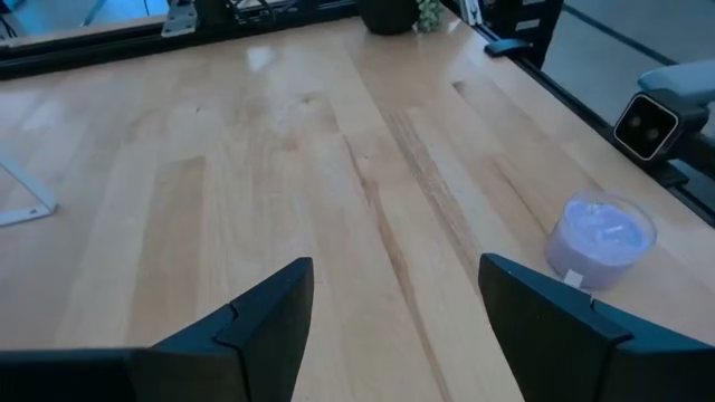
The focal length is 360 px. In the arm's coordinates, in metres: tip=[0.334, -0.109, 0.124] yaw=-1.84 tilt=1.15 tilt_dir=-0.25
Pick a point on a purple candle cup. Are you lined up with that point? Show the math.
Purple candle cup: pixel (604, 233)
Going straight down, the gripper lands: below the image
Gap right in the image ≈ 0.136 m
Gap up in the image ≈ 0.081 m
Image right, in the arm's axes = (cos(yaw), sin(yaw)) = (cos(-1.84), sin(-1.84)) = (-0.266, -0.964)
Image up, in the arm's axes = (-sin(yaw), cos(yaw)) = (0.964, -0.266)
Move = gap right × image right + gap up × image up = 0.136 × (-0.266, -0.964) + 0.081 × (0.964, -0.266) = (0.042, -0.153) m
Target = tip + move = (0.334, -0.109) + (0.042, -0.153) = (0.376, -0.262) m
Length of the move = √(0.042² + (-0.153)²) = 0.159 m
Lined up (within 0.02 m)? 0.159 ≥ 0.02, so no
